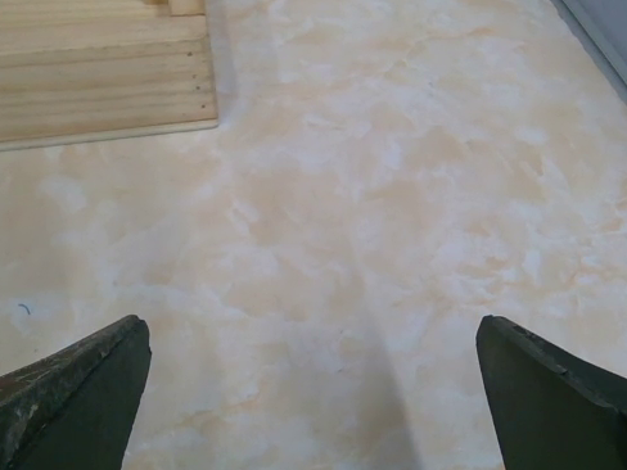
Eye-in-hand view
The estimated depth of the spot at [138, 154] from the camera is 0.264 metres.
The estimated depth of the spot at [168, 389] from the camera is 0.202 metres.
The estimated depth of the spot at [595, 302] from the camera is 0.232 metres.
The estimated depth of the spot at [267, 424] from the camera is 0.197 metres.
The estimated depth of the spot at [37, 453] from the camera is 0.091 metres.
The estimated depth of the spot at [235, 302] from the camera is 0.223 metres.
